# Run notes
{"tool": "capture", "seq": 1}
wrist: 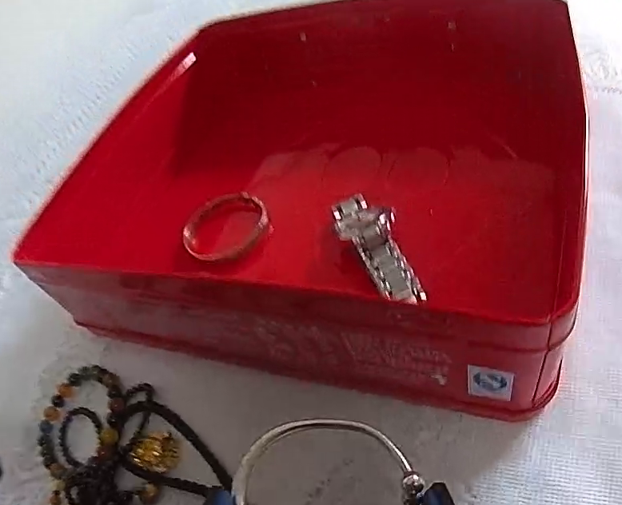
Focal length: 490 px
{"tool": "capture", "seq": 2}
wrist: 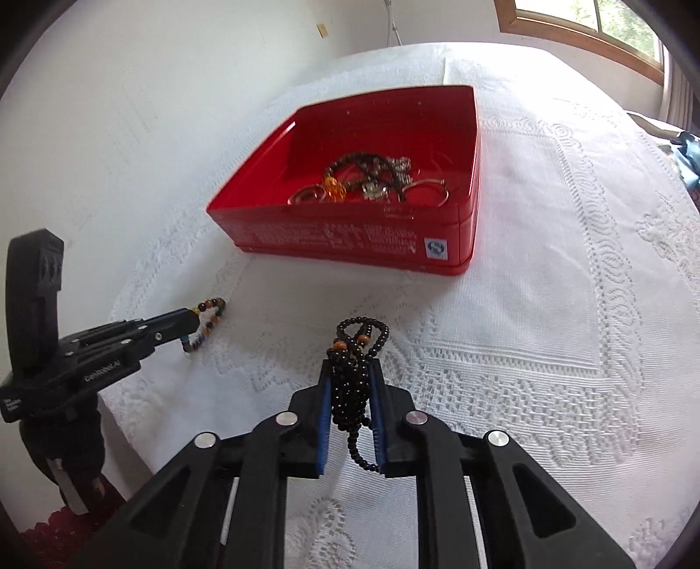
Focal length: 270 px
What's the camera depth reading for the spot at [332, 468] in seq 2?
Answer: The spot at [332, 468] in seq 2 has a depth from the camera of 5.8 in.
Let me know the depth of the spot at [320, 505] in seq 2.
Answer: The spot at [320, 505] in seq 2 sits 5.3 in from the camera.
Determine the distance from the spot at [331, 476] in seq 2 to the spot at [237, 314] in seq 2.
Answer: A straight line from the spot at [331, 476] in seq 2 to the spot at [237, 314] in seq 2 would be 6.7 in long.
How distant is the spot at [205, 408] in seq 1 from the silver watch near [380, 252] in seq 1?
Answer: The actual distance between the silver watch near [380, 252] in seq 1 and the spot at [205, 408] in seq 1 is close to 4.1 in.
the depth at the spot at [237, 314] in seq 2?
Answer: The distance between the lens and the spot at [237, 314] in seq 2 is 9.5 in.
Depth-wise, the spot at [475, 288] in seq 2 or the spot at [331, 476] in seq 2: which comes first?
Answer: From the camera's viewpoint, the closer of the spot at [475, 288] in seq 2 and the spot at [331, 476] in seq 2 is the spot at [331, 476] in seq 2.
